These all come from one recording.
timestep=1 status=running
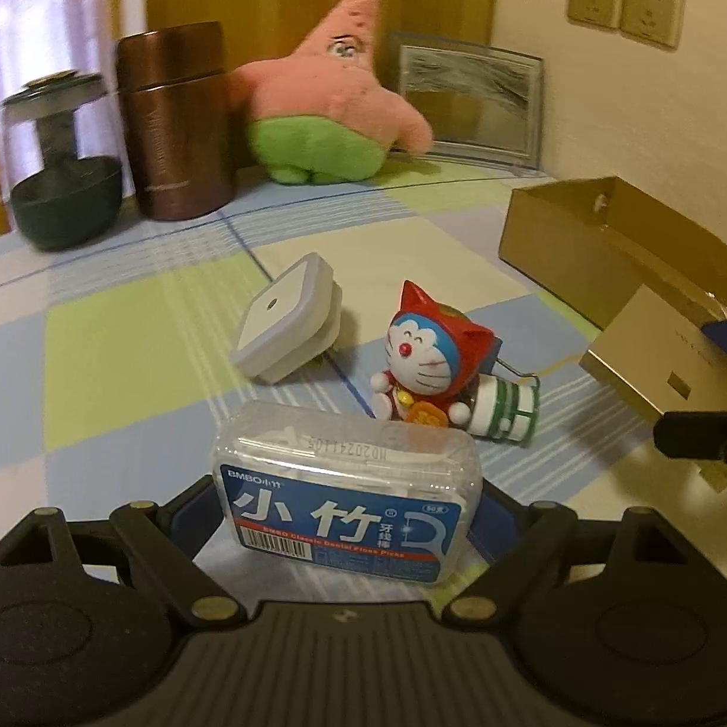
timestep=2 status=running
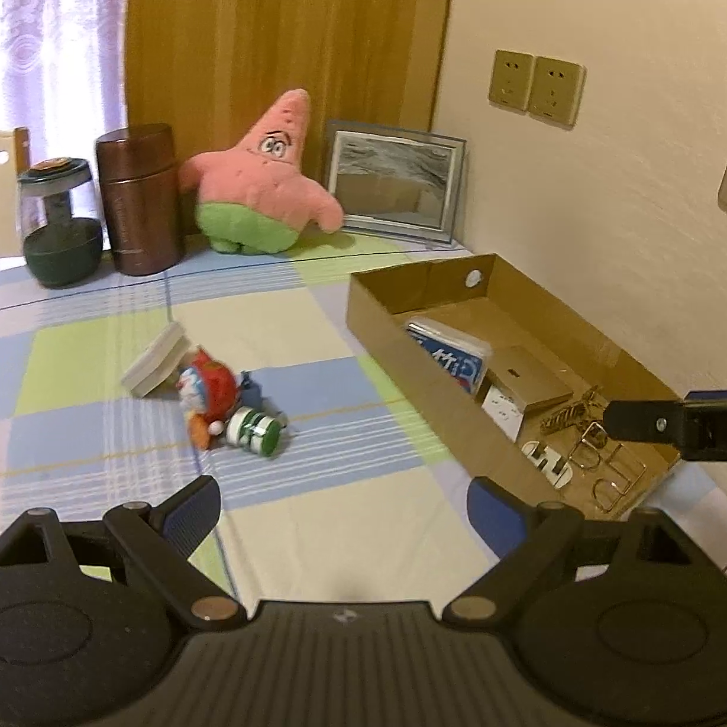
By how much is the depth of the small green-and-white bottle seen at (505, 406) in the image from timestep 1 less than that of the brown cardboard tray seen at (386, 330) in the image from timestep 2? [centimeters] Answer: 19.8 centimetres
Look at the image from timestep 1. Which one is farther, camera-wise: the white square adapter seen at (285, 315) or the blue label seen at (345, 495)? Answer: The white square adapter
